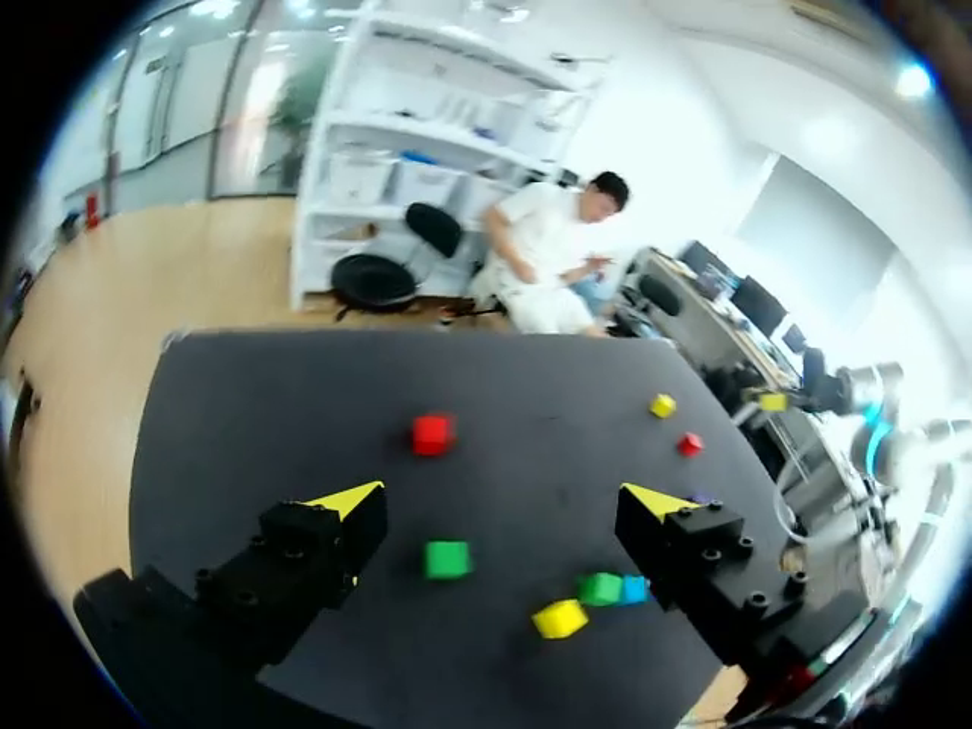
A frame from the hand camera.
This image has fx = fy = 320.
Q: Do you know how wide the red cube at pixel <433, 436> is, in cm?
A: About 4.2 cm.
